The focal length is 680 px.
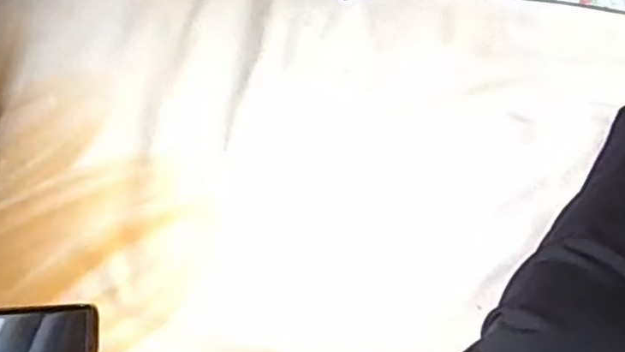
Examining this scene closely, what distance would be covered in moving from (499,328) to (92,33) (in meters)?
0.43

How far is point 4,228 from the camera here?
1.789 ft

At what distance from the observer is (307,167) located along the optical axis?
0.58 m

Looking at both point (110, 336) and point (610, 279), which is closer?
point (610, 279)

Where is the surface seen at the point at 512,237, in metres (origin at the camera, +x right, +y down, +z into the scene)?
(0.163, 0.049, 0.570)

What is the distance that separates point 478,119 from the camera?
601mm

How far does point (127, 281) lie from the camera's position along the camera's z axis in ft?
1.77

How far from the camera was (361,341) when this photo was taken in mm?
524

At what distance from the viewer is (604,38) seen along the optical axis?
647 millimetres

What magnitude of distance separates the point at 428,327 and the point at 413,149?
15.1 centimetres

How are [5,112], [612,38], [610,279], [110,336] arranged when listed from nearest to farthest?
[610,279] < [110,336] < [5,112] < [612,38]

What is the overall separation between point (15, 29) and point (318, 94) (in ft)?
0.96

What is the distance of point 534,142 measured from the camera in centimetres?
60.0

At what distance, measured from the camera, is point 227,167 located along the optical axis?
58.2 centimetres

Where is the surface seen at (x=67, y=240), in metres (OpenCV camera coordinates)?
(-0.200, 0.051, 0.547)

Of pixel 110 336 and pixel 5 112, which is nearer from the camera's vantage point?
pixel 110 336

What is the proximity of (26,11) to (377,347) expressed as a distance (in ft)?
1.45

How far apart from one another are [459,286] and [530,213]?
9.1cm

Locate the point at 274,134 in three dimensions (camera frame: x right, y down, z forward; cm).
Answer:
(-3.5, -3.7, 59.8)

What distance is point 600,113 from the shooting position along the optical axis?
2.030ft

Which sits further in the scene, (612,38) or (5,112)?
(612,38)

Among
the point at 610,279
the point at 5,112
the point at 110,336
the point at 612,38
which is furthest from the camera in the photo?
the point at 612,38

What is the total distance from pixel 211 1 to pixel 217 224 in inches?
9.00
